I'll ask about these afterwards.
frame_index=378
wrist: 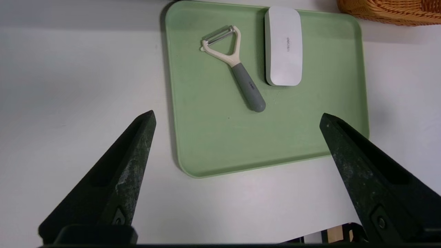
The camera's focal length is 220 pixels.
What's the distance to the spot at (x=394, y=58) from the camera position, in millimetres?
493

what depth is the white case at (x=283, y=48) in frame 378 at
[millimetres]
358

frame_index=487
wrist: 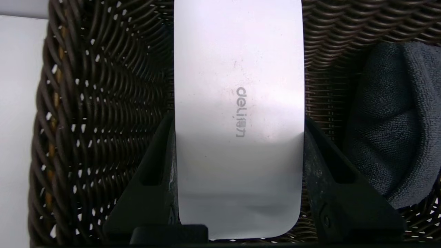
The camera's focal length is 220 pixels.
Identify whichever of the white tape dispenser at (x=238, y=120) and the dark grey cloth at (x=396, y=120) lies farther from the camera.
dark grey cloth

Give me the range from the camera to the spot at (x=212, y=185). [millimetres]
112

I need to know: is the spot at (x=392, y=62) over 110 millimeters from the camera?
Yes.

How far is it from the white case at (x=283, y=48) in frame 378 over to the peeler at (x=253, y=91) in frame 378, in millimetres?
87

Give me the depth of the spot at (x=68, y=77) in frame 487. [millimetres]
105

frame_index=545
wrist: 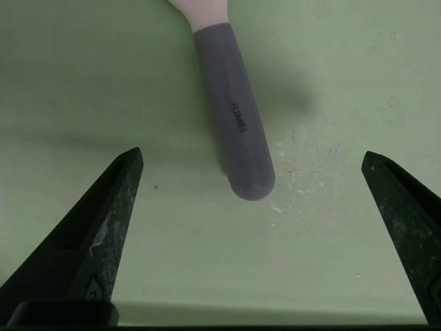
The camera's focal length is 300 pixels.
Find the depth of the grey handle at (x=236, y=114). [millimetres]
135

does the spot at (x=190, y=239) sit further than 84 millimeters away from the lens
Yes.

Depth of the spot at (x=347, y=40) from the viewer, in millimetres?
150

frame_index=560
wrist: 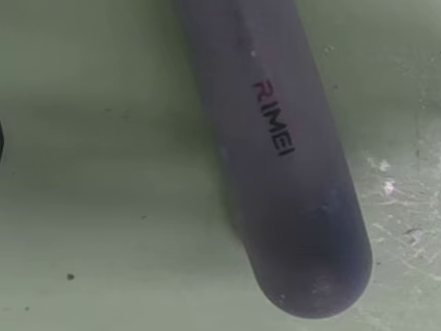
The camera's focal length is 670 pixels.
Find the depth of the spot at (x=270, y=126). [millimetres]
116

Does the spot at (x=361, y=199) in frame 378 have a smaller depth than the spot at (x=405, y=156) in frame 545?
Yes.

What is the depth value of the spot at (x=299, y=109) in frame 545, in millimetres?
158

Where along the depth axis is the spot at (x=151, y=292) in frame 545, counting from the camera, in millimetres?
184

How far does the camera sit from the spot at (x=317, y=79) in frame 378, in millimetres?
420

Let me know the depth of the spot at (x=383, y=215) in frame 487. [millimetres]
72

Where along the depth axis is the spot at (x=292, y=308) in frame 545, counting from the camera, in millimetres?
200

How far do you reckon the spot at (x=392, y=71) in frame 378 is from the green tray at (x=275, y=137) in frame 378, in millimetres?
337

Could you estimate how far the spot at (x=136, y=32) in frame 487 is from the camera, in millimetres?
150

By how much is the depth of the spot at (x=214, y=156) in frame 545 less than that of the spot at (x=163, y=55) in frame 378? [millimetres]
171

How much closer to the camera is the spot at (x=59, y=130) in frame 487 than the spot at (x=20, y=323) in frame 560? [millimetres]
46

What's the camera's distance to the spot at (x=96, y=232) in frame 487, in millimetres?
122

